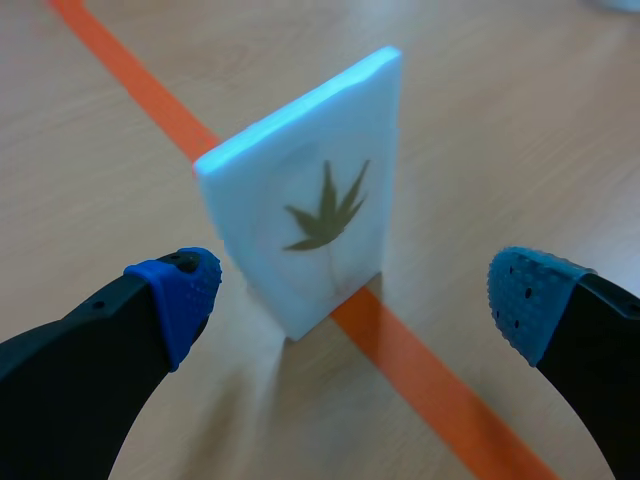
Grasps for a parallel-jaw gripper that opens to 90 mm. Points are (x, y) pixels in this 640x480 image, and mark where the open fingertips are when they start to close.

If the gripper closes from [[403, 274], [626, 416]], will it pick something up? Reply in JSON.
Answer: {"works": false, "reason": "misses"}

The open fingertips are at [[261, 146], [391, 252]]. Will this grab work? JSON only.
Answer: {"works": true}

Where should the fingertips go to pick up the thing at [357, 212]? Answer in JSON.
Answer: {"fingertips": [[145, 279], [445, 135]]}

